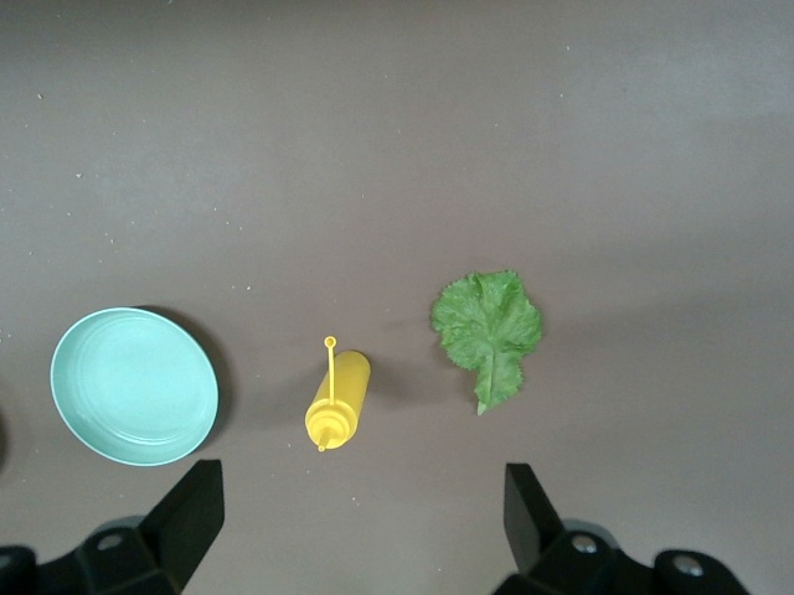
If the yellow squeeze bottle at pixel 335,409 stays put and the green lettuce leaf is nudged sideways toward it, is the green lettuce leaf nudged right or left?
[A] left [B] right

[A] left

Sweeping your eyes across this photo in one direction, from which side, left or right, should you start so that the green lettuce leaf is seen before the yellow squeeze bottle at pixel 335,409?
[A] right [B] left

[A] right

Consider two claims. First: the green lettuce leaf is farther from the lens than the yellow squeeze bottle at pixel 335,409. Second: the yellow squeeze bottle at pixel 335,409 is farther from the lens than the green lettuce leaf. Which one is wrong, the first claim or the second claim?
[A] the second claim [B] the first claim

[A] the second claim

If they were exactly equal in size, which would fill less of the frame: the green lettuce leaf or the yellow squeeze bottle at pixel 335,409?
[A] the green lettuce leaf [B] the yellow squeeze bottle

[A] the green lettuce leaf

